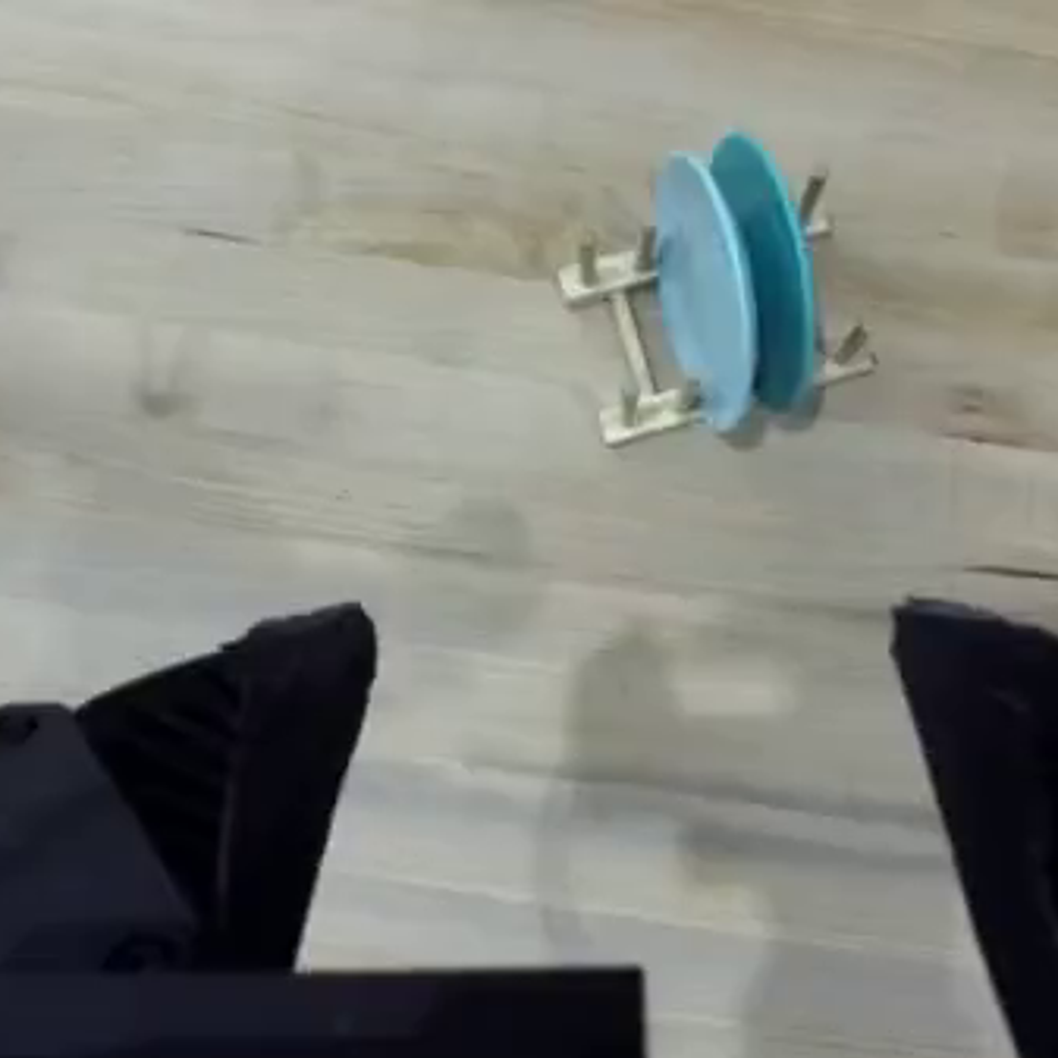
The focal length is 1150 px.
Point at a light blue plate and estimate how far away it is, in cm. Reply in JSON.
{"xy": [707, 271], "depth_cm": 46.0}
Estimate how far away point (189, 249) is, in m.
0.538
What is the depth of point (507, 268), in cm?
53.7
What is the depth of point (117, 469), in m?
0.528
